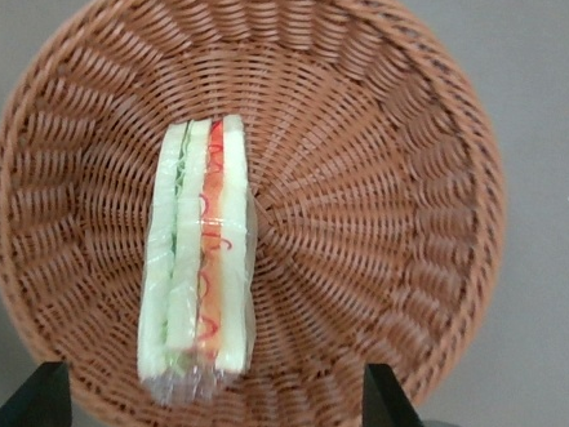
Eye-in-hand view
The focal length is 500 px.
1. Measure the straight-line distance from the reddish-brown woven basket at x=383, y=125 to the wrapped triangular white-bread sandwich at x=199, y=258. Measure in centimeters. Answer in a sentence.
As the crow flies, the reddish-brown woven basket at x=383, y=125 to the wrapped triangular white-bread sandwich at x=199, y=258 is 14.8 centimeters.
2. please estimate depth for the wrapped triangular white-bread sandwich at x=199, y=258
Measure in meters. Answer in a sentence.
The wrapped triangular white-bread sandwich at x=199, y=258 is at a depth of 0.238 meters.
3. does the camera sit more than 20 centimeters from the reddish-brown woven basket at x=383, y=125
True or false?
true
